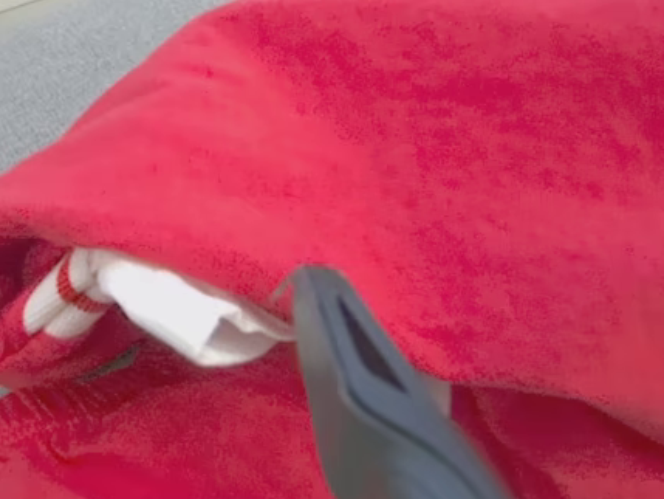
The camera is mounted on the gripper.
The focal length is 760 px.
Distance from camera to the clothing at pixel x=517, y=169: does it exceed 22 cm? no
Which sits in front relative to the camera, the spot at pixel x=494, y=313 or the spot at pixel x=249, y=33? The spot at pixel x=494, y=313 is closer to the camera.
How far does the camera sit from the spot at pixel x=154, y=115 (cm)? 14.5 cm.
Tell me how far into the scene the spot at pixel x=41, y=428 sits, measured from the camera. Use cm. Roughly 14.9 cm.
